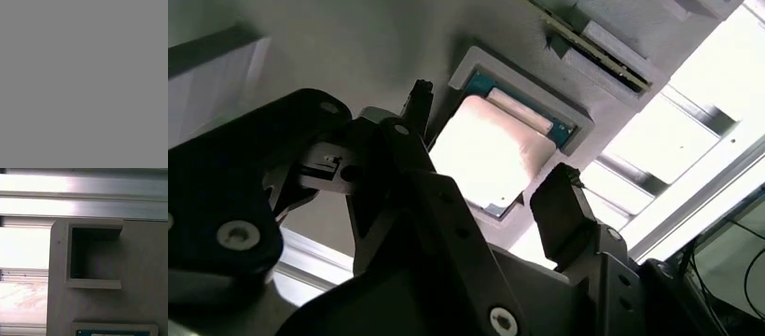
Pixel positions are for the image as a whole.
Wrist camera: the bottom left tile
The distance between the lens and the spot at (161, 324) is 161 mm.
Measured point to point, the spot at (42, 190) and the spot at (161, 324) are 131 mm apart.
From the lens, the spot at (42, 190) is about 182 mm away.
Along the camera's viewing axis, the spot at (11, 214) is 181 mm out.
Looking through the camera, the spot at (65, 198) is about 181 mm away.
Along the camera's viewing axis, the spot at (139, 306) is 163 mm out.
